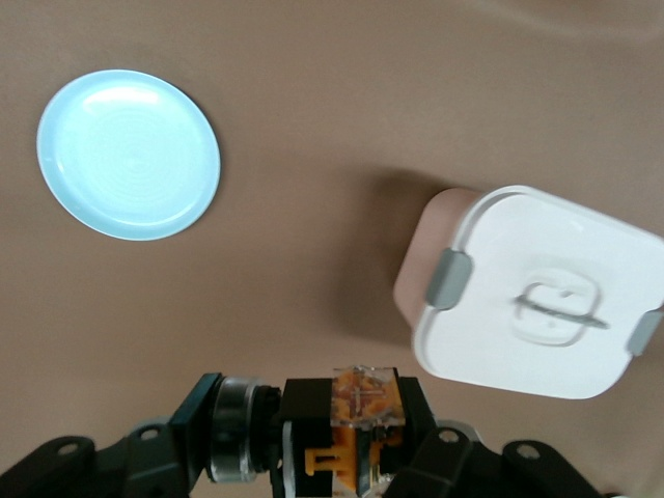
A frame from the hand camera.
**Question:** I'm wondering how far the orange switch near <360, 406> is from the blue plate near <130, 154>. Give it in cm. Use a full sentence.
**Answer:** The blue plate near <130, 154> and the orange switch near <360, 406> sit about 43.3 centimeters from each other.

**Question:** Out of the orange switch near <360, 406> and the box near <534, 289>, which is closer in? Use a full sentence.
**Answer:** In this photo, of the orange switch near <360, 406> and the box near <534, 289>, the one closer to the camera is the orange switch.

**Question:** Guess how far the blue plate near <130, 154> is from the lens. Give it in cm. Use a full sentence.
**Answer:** The z-distance from the camera to the blue plate near <130, 154> is 45.2 centimeters.

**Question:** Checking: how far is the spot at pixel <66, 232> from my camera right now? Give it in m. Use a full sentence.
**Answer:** The spot at pixel <66, 232> is at a depth of 0.467 meters.

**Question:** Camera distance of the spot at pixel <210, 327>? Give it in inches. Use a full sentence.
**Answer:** The range from the camera to the spot at pixel <210, 327> is 21.5 inches.

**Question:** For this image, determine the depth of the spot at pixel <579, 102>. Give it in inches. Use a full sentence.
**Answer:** The estimated depth of the spot at pixel <579, 102> from the camera is 22.4 inches.

